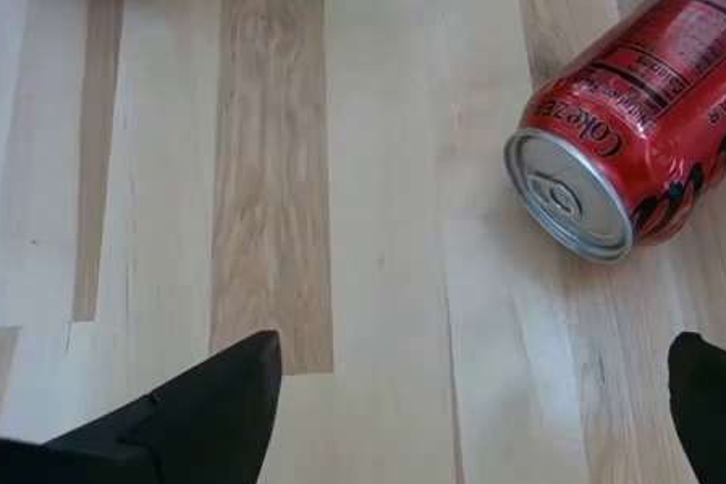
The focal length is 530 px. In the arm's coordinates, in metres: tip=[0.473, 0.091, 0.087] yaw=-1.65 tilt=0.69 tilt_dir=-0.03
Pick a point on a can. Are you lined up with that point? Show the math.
Can: pixel (699, 76)
Where the gripper would land, going straight down: (468, 396)
Error right in the image ≈ 0.066 m
Error up in the image ≈ 0.082 m
Image right, in the arm's axes = (cos(yaw), sin(yaw)) = (cos(-1.65), sin(-1.65)) = (-0.079, -0.997)
Image up, in the arm's axes = (-sin(yaw), cos(yaw)) = (0.997, -0.079)
Move = error right × image right + error up × image up = 0.066 × (-0.079, -0.997) + 0.082 × (0.997, -0.079) = (0.077, -0.072) m
Target = tip + move = (0.473, 0.091) + (0.077, -0.072) = (0.550, 0.019) m
Distance to move = √(0.077² + (-0.072)²) = 0.105 m
Lined up (within 0.02 m)? 0.105 ≥ 0.02, so no
